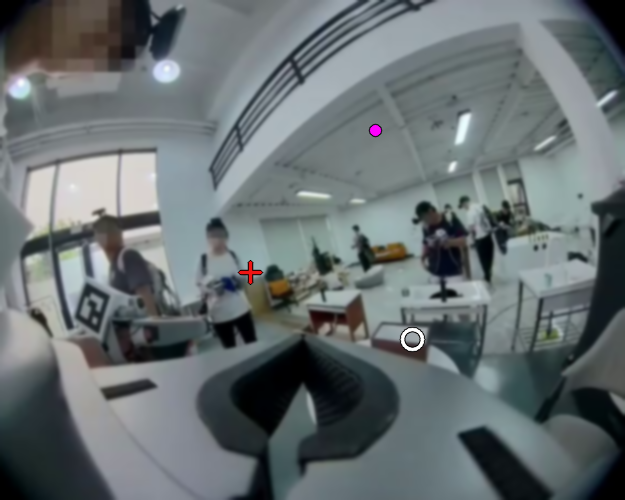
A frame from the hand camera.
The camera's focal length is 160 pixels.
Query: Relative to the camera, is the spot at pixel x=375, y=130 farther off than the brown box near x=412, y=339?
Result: Yes.
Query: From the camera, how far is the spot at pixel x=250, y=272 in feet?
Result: 13.5 feet.
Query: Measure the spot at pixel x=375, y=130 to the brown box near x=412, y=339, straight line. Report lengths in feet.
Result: 9.5 feet.
